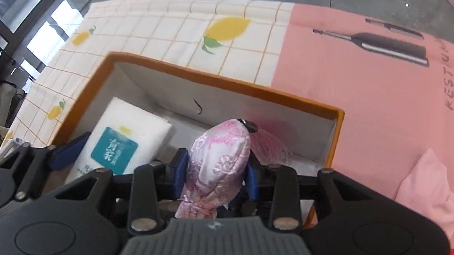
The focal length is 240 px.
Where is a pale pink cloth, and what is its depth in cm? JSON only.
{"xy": [220, 154], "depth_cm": 12.1}
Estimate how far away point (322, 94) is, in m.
0.265
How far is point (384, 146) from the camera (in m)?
0.214
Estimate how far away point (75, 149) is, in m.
0.191
